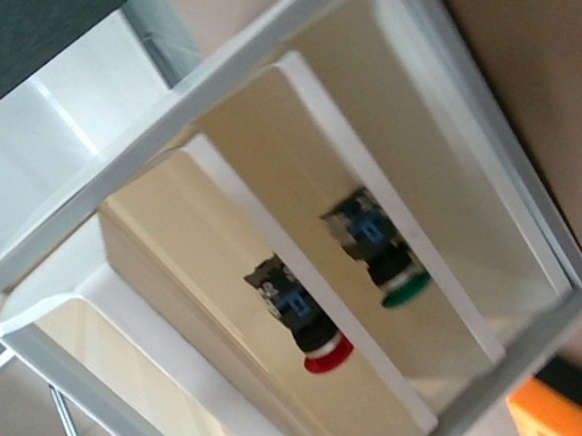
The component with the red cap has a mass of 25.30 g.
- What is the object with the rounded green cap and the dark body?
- A push button switch
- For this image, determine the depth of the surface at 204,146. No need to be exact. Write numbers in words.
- twenty-nine centimetres
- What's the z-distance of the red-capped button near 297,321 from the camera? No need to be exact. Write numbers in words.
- thirty-four centimetres
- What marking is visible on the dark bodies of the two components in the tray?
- Each dark body bears a bright blue marking.
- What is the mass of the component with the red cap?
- The component with the red cap has a mass of 25.30 g.
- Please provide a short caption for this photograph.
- Two push buttons in a divided tray
